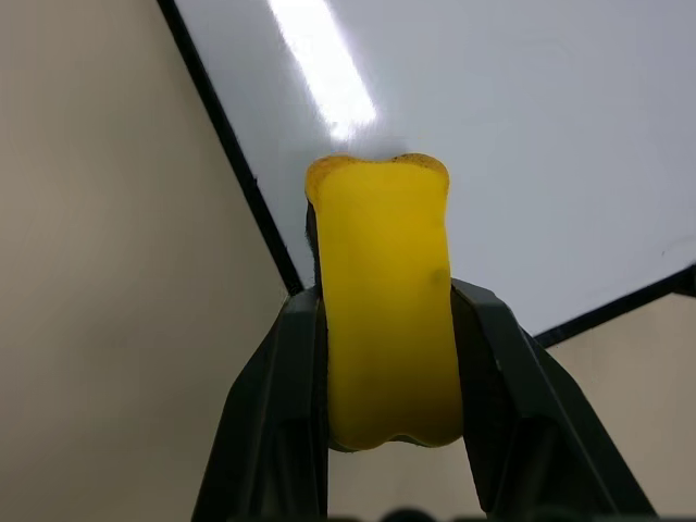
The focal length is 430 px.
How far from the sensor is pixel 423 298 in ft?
0.28

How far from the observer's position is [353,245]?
8.7 centimetres

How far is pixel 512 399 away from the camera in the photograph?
6.1cm

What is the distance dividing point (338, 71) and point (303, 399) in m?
0.09

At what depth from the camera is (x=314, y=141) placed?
0.11 m

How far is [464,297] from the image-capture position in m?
0.08

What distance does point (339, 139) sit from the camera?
0.11 meters

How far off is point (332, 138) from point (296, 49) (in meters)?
0.02

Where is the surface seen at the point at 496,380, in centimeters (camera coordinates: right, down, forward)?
(2.4, 1.8, 6.5)

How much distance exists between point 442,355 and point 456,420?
0.01 meters

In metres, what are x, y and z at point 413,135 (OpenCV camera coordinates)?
(0.019, -0.034, 0.116)

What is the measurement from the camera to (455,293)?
0.280ft

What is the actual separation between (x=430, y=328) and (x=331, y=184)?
0.04m

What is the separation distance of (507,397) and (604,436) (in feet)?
0.05

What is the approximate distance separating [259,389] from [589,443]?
1.88 inches

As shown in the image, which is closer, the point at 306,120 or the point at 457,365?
the point at 457,365

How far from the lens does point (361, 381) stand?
3.12 inches

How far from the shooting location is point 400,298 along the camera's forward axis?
3.27 inches

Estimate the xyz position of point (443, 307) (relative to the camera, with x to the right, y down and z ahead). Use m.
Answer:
(0.020, 0.009, 0.084)

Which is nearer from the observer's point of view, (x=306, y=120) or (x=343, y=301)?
(x=343, y=301)

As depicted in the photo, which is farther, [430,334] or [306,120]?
[306,120]
